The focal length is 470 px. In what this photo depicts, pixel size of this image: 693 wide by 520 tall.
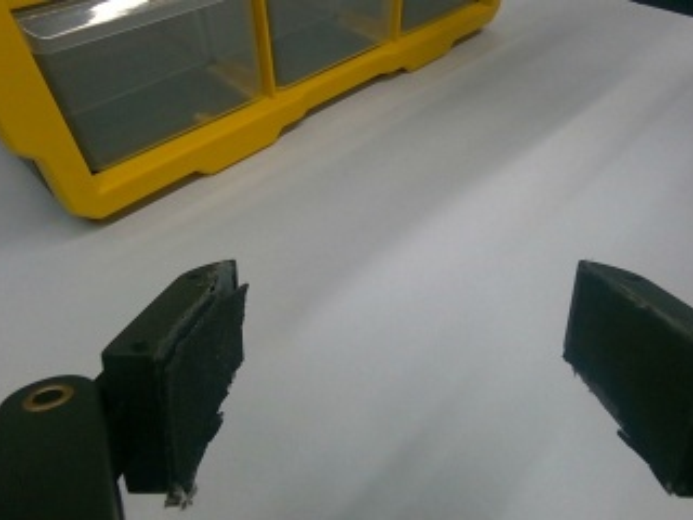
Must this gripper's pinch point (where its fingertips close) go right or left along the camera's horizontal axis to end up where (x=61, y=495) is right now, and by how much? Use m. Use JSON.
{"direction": "left", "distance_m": 0.041}

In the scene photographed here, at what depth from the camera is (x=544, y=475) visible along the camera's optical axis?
17.4cm

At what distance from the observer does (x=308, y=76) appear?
32.3 centimetres

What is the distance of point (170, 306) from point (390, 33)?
339 millimetres

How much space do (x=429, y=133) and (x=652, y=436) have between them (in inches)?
10.75

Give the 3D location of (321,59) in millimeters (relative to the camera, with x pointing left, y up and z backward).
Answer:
(17, 138, -324)

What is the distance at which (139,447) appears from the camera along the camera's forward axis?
0.213ft

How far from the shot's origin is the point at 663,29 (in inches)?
17.07

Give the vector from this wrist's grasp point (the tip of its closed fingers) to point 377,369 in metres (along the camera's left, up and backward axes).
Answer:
(0.000, -0.040, -0.092)

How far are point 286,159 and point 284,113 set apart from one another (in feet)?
0.100

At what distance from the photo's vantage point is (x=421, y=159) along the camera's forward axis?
304 mm

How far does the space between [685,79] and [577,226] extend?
225 mm

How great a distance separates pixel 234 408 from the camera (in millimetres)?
195

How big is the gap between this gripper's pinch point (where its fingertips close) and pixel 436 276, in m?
0.130

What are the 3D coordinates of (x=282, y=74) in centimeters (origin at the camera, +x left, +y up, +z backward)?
(4.1, 12.0, -30.5)

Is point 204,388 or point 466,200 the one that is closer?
point 204,388

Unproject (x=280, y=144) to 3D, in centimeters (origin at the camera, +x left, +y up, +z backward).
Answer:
(4.4, 7.7, -31.5)

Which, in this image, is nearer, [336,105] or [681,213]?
[681,213]

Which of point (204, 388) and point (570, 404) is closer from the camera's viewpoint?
point (204, 388)

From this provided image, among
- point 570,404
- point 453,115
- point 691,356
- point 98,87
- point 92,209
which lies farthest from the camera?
point 453,115

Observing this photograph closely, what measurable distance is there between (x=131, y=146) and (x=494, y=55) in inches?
12.02

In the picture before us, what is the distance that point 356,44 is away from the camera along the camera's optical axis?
0.340 meters

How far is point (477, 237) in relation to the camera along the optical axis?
25.8cm

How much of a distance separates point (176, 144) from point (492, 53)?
282mm

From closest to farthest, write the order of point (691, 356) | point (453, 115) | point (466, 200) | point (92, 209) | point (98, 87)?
point (691, 356), point (98, 87), point (92, 209), point (466, 200), point (453, 115)

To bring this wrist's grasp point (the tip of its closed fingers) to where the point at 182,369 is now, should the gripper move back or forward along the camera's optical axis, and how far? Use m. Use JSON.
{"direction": "back", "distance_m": 0.046}

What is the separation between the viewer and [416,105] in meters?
0.346
